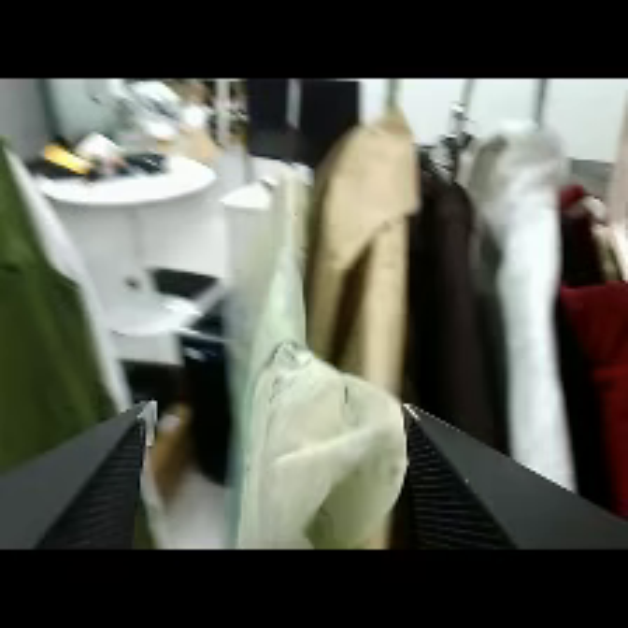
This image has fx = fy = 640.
camera proximity pixel (105,379) vs pixel (542,393) ... pixel (542,393)
pixel (105,379)–pixel (51,301) distance ... 168 mm
distance camera to pixel (60,349) ... 1043 mm
